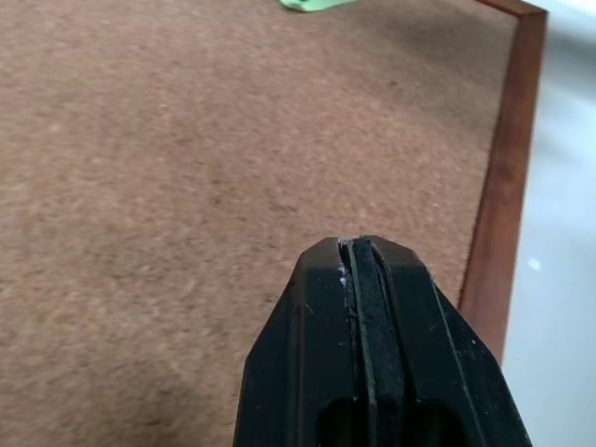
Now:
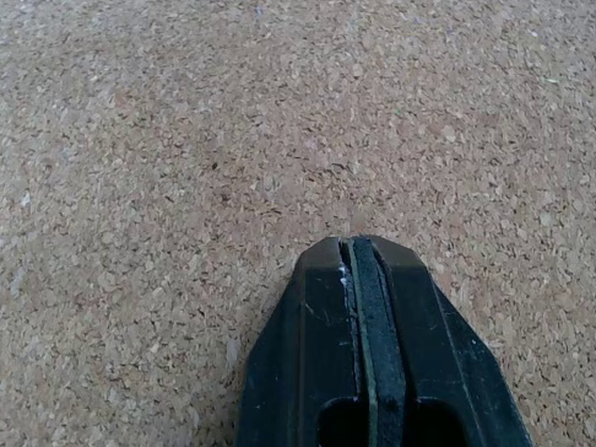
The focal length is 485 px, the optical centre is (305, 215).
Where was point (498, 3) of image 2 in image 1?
[424, 150]
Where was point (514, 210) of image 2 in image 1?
hidden
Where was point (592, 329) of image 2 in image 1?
hidden
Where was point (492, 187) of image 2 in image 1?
hidden
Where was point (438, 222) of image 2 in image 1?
hidden
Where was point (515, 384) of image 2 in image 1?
hidden
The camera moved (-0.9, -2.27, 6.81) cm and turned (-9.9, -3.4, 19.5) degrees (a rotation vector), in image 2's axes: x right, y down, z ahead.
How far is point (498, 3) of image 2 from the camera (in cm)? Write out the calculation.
In image 1: (424, 150)
Lens distortion: small
Corrected for the turn = (424, 150) rotated by (9.9, 3.4, -19.5) degrees = (416, 18)
Parallax in x = 416 − 498 = -82 px
Pixels from centre = 416 − 305 = 111 px
Depth = (focal length × move right − pixels from centre × move ahead) ÷ parallax = (485 × (-0.9) − 111 × 6.81) ÷ (-82) = (-436.5 − 755.91) ÷ (-82) = -1192.41 ÷ (-82) = 14.5 cm
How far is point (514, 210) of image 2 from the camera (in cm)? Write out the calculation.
In image 1: hidden, so can't triangulate
Estimated depth ≈ 11.1 cm
